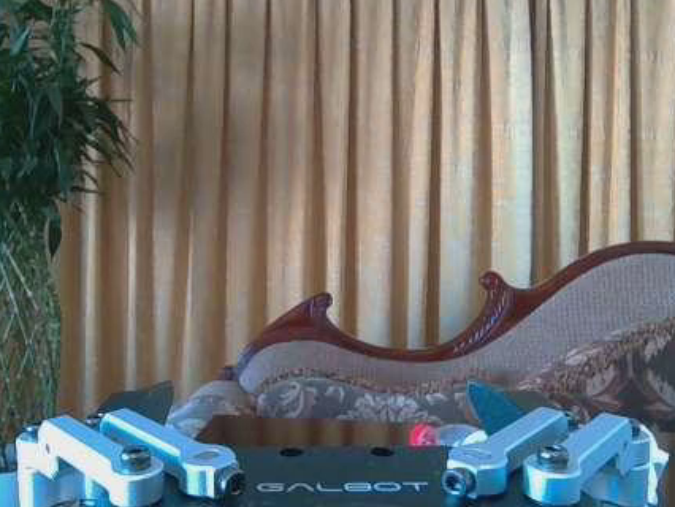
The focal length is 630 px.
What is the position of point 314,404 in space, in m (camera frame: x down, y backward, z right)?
(0.436, -1.803, -0.068)

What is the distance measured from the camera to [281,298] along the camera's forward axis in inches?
104.58

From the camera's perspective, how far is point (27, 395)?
79.92 inches

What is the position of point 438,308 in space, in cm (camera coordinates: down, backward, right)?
(22.7, -264.1, 41.5)

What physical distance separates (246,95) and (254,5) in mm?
387

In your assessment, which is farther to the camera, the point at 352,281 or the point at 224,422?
the point at 352,281

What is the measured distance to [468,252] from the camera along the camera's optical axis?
261.3cm

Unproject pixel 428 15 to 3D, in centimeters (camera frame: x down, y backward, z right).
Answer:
(-99.2, -261.6, 37.6)

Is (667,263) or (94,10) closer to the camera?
(667,263)

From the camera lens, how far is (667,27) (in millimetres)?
2627

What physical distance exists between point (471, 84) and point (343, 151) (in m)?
0.591

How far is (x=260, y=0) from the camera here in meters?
2.634

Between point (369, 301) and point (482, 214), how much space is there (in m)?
0.587

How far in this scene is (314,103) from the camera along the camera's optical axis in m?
2.644

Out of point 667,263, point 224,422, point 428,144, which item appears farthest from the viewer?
point 428,144

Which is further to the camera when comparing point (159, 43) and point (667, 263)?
point (159, 43)

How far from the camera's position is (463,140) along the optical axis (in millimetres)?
2611

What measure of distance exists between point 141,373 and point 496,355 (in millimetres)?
1485

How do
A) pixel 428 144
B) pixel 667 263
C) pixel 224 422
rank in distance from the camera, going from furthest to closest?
pixel 428 144
pixel 667 263
pixel 224 422

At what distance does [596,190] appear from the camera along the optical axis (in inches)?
104.52

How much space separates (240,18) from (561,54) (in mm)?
1348

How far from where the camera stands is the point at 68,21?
2.057 meters

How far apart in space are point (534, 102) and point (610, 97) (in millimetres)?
320
